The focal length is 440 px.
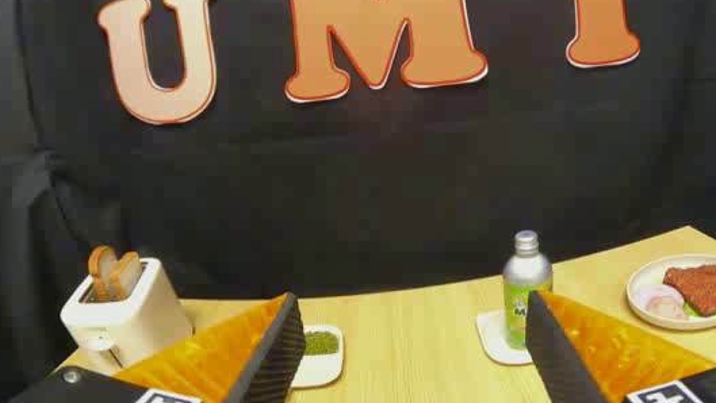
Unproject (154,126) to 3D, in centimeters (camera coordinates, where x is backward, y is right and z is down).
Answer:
(-78.7, -39.7, -14.8)

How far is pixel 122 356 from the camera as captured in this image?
44.7 centimetres

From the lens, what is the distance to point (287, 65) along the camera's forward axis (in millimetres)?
701

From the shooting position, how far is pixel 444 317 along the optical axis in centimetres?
61.4

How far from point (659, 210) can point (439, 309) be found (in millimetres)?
509

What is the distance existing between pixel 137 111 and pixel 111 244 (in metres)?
0.373

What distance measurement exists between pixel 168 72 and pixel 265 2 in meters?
0.239

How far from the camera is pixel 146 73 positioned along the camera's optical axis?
742 millimetres

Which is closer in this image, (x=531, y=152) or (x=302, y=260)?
(x=531, y=152)

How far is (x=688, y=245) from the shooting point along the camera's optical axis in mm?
576

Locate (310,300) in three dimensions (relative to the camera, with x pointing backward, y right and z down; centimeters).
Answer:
(-71.1, -7.9, 18.9)

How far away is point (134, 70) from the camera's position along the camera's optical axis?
0.741 m

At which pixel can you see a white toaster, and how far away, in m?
(126, 311), 0.440 m

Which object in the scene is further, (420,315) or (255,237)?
(255,237)

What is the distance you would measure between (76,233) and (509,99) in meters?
0.978

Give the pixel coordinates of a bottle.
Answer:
(524, 286)

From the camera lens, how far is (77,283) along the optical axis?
88.1 centimetres

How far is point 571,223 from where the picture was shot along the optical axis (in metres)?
0.755

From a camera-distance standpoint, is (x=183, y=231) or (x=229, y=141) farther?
(x=183, y=231)
